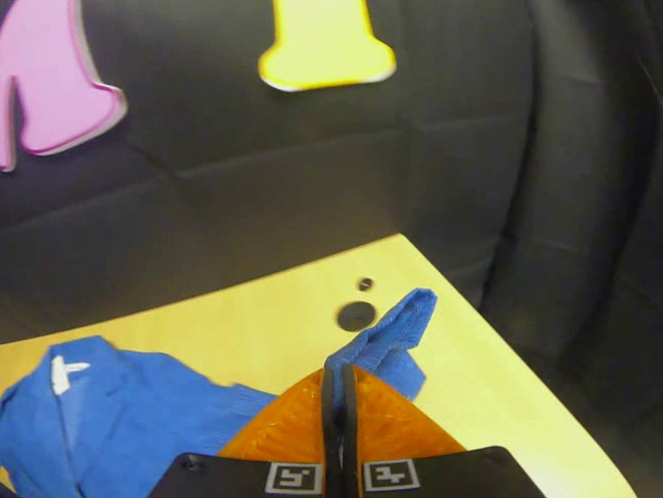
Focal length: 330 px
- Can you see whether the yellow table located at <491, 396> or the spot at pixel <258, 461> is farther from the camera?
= yellow table located at <491, 396>
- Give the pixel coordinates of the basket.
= Basket not found
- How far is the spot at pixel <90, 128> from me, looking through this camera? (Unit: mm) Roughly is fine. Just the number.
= 287
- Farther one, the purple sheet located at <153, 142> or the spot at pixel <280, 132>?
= No purple sheet in view
